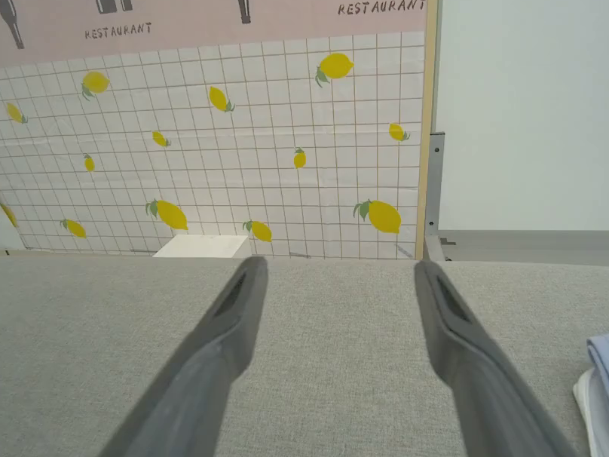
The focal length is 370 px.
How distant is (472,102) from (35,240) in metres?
1.389

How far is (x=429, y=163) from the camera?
0.979 metres

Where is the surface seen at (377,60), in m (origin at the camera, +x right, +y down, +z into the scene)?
(0.156, -0.356, 0.786)

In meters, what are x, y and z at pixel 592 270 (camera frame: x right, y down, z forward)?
(0.337, 0.049, 0.411)

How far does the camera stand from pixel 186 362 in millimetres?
69

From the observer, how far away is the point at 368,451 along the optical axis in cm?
23.1

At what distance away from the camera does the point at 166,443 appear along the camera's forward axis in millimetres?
56

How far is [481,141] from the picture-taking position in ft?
3.162

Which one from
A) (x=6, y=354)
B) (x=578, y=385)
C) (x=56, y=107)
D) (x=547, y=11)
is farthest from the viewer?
(x=56, y=107)

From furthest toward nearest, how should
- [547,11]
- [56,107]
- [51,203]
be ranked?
1. [51,203]
2. [56,107]
3. [547,11]

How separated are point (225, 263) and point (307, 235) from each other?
529 millimetres

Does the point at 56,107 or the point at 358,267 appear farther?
the point at 56,107

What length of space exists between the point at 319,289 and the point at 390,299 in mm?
77

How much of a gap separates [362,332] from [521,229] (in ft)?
3.050

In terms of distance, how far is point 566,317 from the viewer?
1.062ft

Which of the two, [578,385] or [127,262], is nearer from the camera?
[578,385]

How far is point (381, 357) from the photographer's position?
0.984 ft

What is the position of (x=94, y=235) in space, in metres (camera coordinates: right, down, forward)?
(-0.641, 0.023, 1.178)

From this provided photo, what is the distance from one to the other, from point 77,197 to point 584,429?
125.2 cm

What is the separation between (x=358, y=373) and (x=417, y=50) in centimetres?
70.2

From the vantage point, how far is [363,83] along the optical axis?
2.659 feet

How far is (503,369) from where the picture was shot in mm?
72

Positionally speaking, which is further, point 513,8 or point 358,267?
point 513,8
